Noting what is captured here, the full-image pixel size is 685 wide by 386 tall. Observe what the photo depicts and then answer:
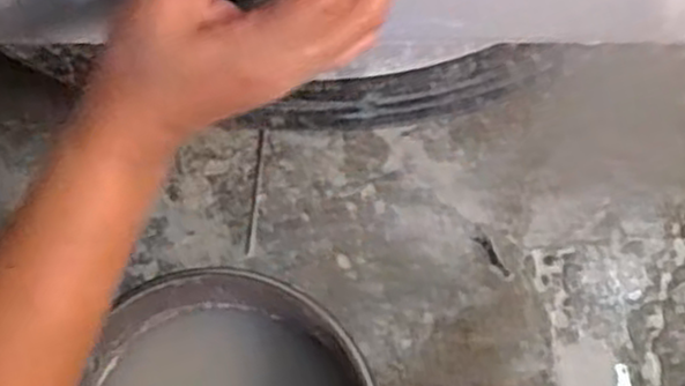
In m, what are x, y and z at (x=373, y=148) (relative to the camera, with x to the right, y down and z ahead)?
(0.031, -0.046, 0.899)

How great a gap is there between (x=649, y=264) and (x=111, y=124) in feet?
2.073

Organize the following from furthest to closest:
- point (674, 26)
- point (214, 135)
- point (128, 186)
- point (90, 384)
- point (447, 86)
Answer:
1. point (214, 135)
2. point (447, 86)
3. point (90, 384)
4. point (674, 26)
5. point (128, 186)

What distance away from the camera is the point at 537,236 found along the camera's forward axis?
0.863m

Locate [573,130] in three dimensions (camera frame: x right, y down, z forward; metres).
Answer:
(0.231, -0.063, 0.897)

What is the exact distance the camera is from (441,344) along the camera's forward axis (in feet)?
2.727

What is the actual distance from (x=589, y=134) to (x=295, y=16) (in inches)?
23.59

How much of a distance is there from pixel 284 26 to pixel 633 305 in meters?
0.599

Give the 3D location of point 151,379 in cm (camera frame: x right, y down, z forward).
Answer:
(-14.5, 14.3, 64.6)

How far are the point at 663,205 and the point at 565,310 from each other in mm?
145

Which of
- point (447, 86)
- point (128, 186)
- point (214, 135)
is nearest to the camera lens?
point (128, 186)

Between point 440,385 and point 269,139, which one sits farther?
point 269,139

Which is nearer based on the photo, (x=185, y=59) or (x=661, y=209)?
(x=185, y=59)

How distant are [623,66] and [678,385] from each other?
0.320m

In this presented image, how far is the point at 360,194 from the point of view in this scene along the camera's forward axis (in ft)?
2.894

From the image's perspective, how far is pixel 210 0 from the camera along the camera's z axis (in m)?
0.368

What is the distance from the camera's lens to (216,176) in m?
0.890

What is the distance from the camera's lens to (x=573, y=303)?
0.844m

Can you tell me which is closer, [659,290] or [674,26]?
[674,26]

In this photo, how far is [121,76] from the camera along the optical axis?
0.374 metres

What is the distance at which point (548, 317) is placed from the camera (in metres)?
0.838

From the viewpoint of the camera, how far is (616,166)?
0.880 m

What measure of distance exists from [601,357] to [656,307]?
75 mm
